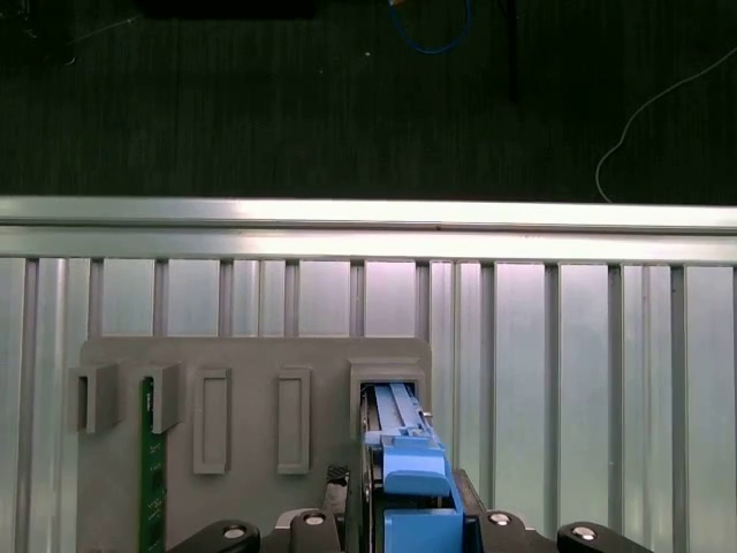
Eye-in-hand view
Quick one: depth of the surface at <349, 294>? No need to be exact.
28 cm.
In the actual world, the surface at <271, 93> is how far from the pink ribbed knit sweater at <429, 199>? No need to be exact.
I can't answer that: there isn't a pink ribbed knit sweater in the photo.
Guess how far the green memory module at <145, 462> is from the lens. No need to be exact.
24 cm.
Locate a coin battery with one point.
I'd need a view that shows the coin battery, and this one doesn't.
